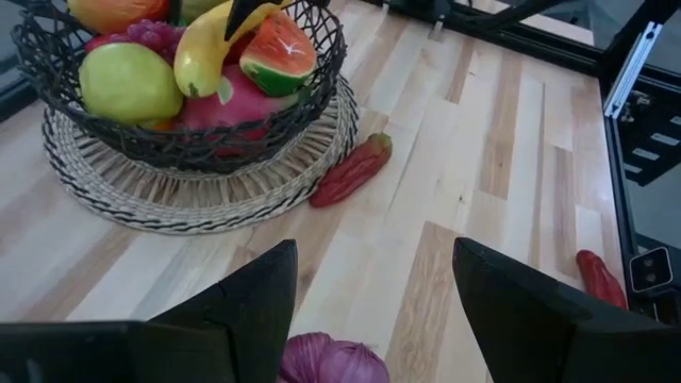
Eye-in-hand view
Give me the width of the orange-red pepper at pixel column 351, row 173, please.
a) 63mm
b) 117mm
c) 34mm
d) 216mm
c
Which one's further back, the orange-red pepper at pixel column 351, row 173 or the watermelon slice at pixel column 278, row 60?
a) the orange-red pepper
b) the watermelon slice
a
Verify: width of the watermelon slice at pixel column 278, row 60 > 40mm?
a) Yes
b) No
a
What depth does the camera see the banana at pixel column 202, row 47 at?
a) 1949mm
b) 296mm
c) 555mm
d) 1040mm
b
